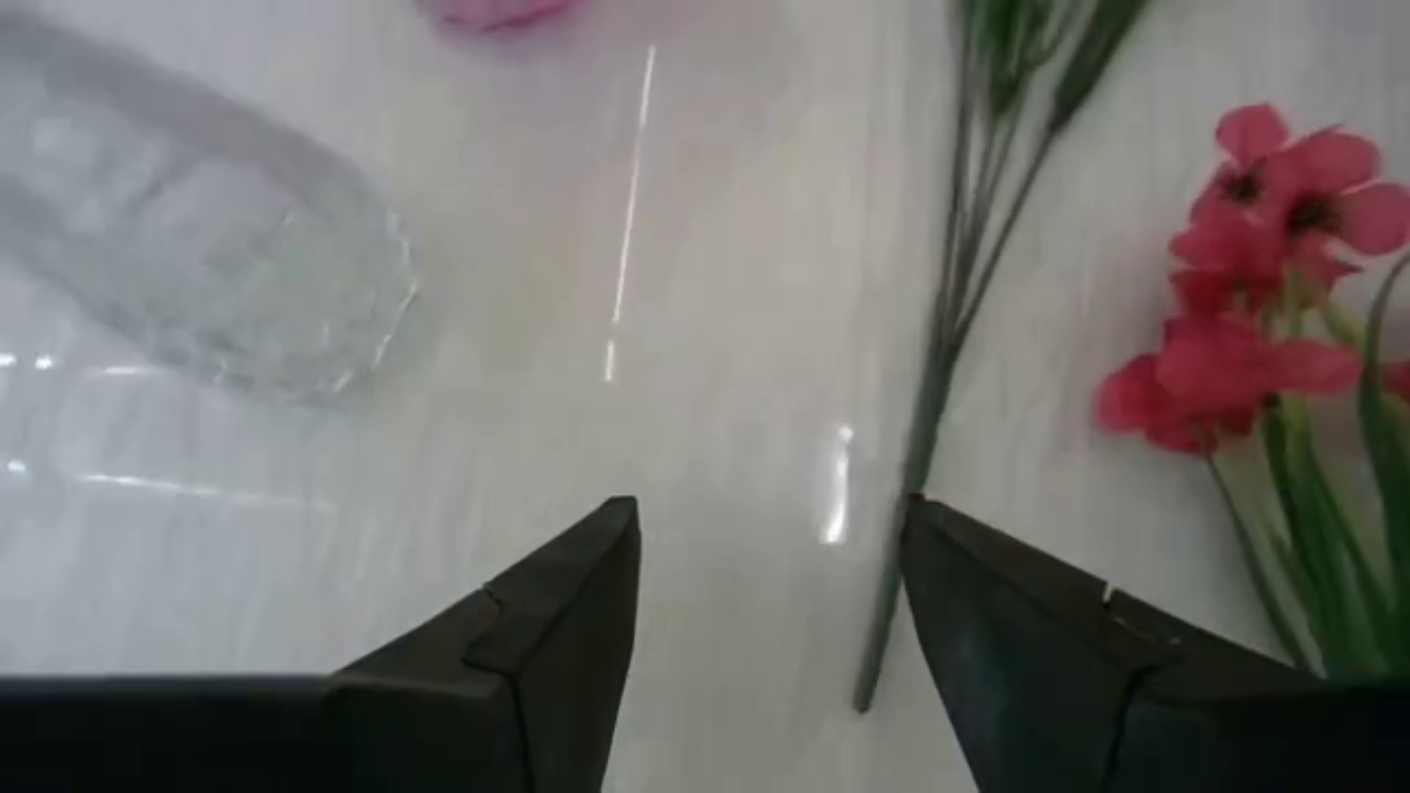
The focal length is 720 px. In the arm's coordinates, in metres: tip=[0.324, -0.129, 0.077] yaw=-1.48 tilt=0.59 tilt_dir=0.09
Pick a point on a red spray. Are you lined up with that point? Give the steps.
Red spray: pixel (1256, 245)
Where the gripper would land: (749, 555)
Gap right in the image: about 0.120 m
Gap up in the image: about 0.068 m
Image right, in the arm's axes = (cos(yaw), sin(yaw)) = (cos(-1.48), sin(-1.48)) = (0.091, -0.996)
Image up, in the arm's axes = (-sin(yaw), cos(yaw)) = (0.996, 0.091)
Move = gap right * image right + gap up * image up = 0.120 * (0.091, -0.996) + 0.068 * (0.996, 0.091) = (0.079, -0.113) m
Goal = tip + move = (0.324, -0.129) + (0.079, -0.113) = (0.403, -0.242) m
Length of the move = sqrt(0.079^2 + (-0.113)^2) = 0.138 m
Lined up (within 0.02 m)? 0.138 >= 0.02, so no
